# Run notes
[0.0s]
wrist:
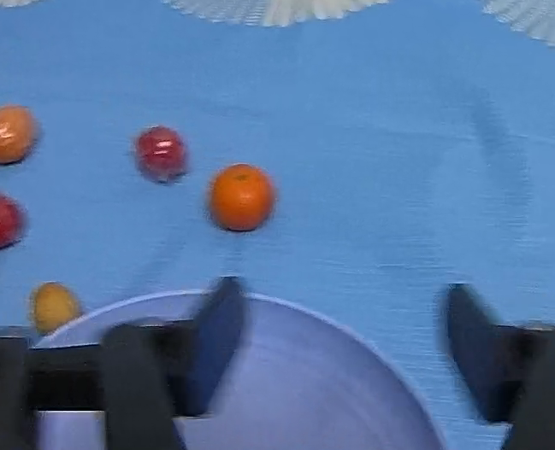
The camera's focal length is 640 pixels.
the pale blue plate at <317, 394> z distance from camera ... 11 inches.
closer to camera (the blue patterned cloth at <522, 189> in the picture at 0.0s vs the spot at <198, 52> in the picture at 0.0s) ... The blue patterned cloth at <522, 189> in the picture at 0.0s.
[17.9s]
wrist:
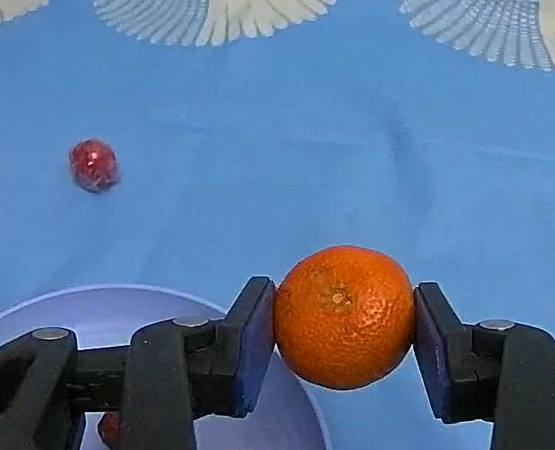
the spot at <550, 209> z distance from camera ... 15 inches.
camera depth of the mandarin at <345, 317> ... 5 inches.
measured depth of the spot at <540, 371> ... 3 inches.
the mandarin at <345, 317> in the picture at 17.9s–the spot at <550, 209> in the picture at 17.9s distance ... 11 inches.
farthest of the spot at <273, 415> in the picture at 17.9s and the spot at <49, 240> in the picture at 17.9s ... The spot at <49, 240> in the picture at 17.9s.
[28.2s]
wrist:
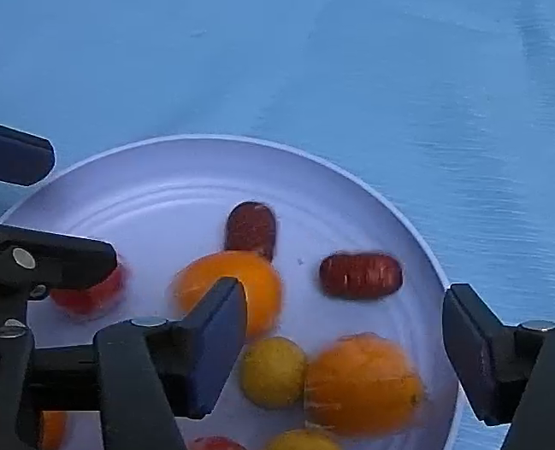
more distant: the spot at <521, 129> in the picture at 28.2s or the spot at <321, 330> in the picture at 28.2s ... The spot at <521, 129> in the picture at 28.2s.
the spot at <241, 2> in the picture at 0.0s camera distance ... 21 inches.
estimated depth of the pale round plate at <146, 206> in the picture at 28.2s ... 11 inches.
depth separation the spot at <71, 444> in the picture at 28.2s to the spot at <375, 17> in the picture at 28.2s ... 6 inches.
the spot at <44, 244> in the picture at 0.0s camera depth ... 14 inches.
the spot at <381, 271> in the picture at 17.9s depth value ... 6 inches.
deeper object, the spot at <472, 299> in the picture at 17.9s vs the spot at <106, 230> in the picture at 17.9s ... The spot at <106, 230> in the picture at 17.9s.
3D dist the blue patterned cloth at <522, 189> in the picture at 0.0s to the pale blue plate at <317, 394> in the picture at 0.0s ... 7 inches.
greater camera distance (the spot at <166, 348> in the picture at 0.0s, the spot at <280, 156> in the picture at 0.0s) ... The spot at <280, 156> in the picture at 0.0s.
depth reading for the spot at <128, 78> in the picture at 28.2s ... 14 inches.
